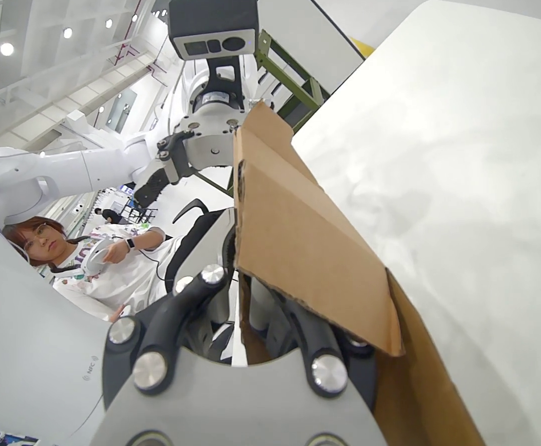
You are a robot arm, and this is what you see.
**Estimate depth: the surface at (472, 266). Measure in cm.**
about 21 centimetres

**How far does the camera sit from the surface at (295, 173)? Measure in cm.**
about 11 centimetres

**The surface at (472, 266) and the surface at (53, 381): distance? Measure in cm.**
about 56 centimetres

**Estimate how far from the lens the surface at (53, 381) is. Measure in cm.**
about 33 centimetres

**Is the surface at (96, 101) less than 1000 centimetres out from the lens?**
yep

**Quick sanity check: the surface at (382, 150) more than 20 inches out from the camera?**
nope

